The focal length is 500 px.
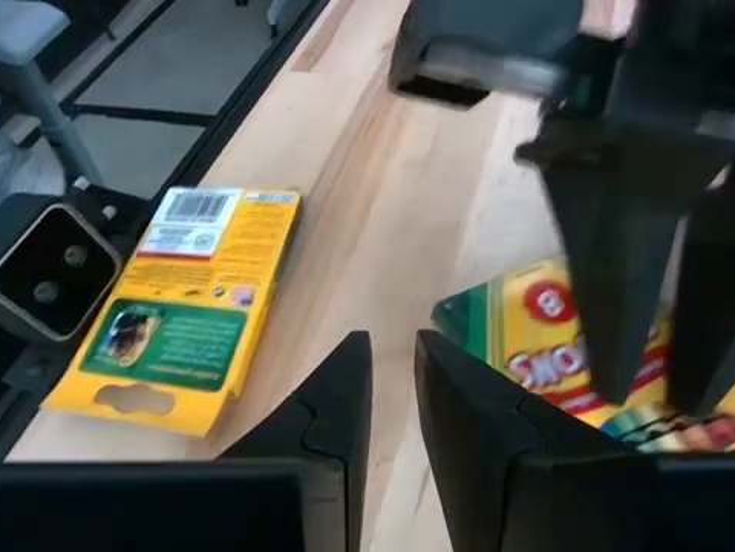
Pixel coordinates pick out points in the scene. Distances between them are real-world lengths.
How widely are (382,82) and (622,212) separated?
0.184m

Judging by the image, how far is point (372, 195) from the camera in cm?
23.7

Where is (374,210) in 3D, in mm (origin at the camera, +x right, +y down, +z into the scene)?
(3, -30, 230)

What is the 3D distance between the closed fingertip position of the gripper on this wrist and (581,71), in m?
0.083

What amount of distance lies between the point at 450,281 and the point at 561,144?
73 mm

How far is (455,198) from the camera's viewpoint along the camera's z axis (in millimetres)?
227

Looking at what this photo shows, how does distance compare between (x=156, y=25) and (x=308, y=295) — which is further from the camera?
(x=156, y=25)

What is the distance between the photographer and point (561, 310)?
181 millimetres

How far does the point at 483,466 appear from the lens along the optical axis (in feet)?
0.243

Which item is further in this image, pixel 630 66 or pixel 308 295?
pixel 308 295

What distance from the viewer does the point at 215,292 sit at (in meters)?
0.204

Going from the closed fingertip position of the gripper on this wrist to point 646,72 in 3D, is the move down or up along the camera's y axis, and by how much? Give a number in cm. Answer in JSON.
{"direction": "up", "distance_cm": 6.8}

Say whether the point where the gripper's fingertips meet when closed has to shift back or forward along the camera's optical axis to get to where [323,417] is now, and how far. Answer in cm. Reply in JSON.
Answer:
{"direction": "back", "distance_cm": 4.1}

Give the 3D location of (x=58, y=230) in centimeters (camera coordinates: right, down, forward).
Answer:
(-12.1, -1.8, 19.2)

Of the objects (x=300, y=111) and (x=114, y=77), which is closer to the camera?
(x=300, y=111)

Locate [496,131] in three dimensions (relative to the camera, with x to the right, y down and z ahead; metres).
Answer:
(0.064, -0.072, 0.251)

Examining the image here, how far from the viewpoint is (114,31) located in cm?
205.0

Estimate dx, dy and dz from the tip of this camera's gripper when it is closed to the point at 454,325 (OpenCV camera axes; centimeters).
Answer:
(2.4, 0.0, 7.5)

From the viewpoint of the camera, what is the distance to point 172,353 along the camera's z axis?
0.189 metres

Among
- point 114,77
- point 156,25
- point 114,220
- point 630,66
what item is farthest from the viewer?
point 156,25

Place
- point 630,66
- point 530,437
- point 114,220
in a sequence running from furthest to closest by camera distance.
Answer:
1. point 114,220
2. point 630,66
3. point 530,437

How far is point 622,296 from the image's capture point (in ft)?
0.507

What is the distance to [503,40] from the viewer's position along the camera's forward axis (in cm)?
12.0

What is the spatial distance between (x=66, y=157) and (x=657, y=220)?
0.798 meters

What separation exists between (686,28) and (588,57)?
23 mm

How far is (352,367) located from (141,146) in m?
1.646

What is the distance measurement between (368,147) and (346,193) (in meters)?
0.033
